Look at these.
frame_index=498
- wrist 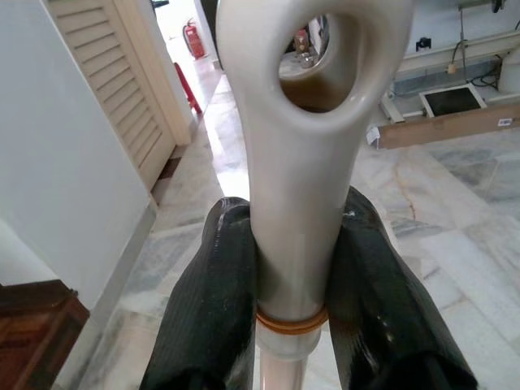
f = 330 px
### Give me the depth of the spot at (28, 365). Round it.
32 in

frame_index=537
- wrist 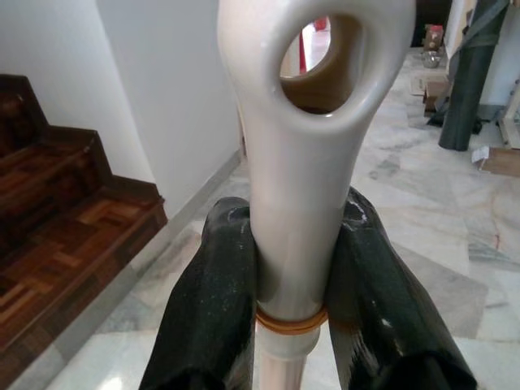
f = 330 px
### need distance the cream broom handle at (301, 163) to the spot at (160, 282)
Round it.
43 in

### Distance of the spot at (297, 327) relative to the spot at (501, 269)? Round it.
46 in

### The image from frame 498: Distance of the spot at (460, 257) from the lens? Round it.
38 in

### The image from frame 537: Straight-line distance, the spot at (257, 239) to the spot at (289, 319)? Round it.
1 in

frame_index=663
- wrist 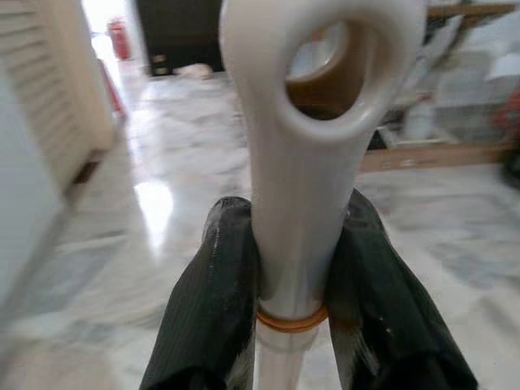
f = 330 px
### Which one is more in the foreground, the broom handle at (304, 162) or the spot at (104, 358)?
the broom handle at (304, 162)

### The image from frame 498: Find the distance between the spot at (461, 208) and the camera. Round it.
44 in

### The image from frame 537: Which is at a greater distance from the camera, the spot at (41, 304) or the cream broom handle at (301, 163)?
the spot at (41, 304)

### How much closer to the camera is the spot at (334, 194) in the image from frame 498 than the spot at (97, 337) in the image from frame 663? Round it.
33 in

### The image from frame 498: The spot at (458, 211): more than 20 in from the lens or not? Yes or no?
yes

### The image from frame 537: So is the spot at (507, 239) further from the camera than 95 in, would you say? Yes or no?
no

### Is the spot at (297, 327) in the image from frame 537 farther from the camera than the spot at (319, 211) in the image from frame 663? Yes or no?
yes

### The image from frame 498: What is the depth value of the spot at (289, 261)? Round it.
3 in

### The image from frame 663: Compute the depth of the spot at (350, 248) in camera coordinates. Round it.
3 in

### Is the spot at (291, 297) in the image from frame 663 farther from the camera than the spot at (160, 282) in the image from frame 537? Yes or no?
no

